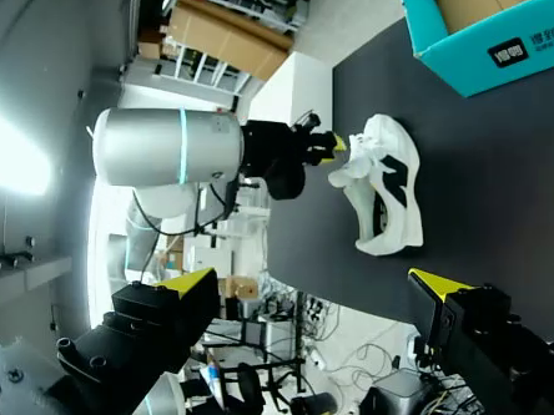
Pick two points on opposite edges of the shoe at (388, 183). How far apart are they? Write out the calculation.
Actual span ~ 14.0 cm
Opposite edges: (349, 200), (417, 172)
Apparent span = sqrt((417 - 349)**2 + (200 - 172)**2) = 74 px
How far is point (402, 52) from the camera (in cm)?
55.6
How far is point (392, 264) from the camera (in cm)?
49.7
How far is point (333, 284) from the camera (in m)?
0.64
